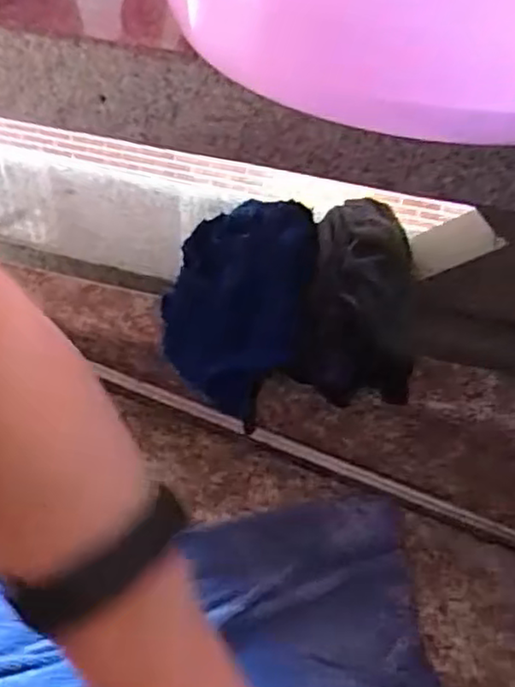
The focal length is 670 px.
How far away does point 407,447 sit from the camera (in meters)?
0.451

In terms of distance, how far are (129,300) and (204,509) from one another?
0.474ft

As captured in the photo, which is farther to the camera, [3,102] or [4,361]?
[3,102]

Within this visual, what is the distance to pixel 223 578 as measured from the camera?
15.71 inches

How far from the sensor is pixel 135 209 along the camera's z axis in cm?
55.3

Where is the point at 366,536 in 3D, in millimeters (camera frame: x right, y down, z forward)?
(71, 125, 442)

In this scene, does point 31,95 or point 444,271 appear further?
point 444,271

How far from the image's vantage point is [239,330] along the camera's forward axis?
39.1 cm

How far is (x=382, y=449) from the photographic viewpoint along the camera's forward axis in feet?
1.505

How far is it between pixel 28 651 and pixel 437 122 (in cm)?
31.9

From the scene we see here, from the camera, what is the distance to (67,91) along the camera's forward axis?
36.0 cm

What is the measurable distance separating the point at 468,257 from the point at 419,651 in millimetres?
249

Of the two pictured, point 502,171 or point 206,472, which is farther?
point 206,472

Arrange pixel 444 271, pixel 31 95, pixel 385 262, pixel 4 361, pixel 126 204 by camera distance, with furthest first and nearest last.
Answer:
pixel 126 204
pixel 444 271
pixel 385 262
pixel 31 95
pixel 4 361

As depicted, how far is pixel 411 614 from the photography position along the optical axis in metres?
0.418

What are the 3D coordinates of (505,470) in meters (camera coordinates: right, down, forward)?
(0.162, 0.083, 0.445)

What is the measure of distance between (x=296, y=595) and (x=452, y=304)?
0.725 ft

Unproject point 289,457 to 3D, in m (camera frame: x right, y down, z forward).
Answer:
(0.023, 0.080, 0.475)

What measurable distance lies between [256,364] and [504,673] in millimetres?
241

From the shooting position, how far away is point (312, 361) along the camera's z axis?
0.383 meters

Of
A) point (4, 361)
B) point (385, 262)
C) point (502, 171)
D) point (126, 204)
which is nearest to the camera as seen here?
point (4, 361)

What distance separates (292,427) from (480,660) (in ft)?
0.591

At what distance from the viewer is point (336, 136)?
0.338 m
